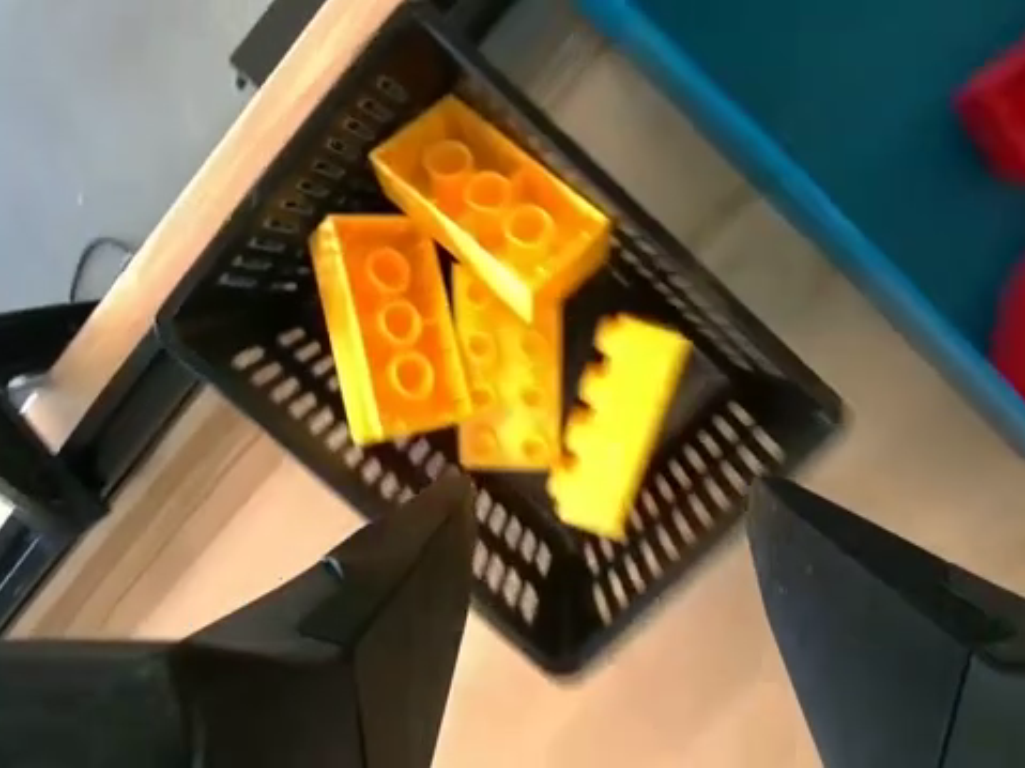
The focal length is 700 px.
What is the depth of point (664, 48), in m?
0.16
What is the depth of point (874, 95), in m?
0.21
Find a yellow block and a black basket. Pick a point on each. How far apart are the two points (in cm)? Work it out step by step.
Yellow block: pixel (630, 381), depth: about 20.4 cm
Black basket: pixel (568, 585), depth: about 22.7 cm
Difference across the image: about 6.9 cm
Depth difference = 22.7 - 20.4 = 2.3 cm
Distance = sqrt(difference across the image^2 + depth difference^2) = sqrt(6.9^2 + 2.3^2) = 7.3 cm
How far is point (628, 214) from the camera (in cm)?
17.8
